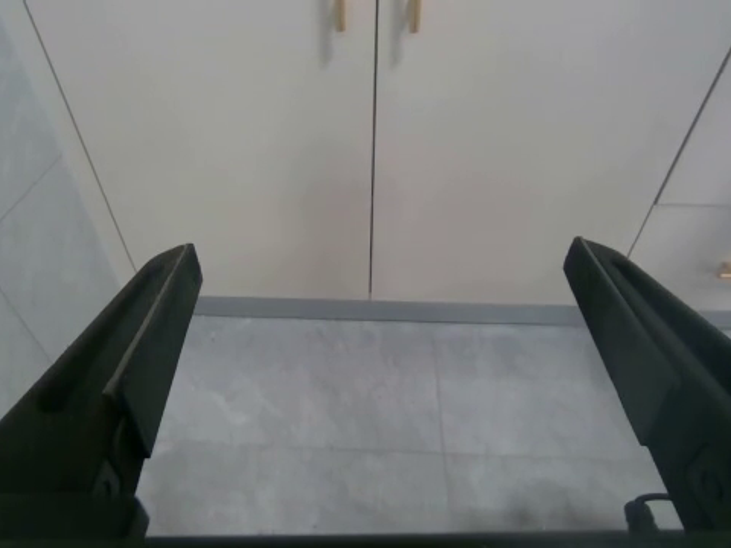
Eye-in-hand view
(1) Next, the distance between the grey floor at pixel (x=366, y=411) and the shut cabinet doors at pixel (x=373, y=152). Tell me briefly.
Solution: 45.7 cm or so.
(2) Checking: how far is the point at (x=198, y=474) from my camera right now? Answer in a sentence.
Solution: The point at (x=198, y=474) sits about 79.5 cm away.
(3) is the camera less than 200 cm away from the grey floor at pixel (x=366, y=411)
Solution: Yes
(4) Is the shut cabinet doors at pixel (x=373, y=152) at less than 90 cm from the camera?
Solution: Yes
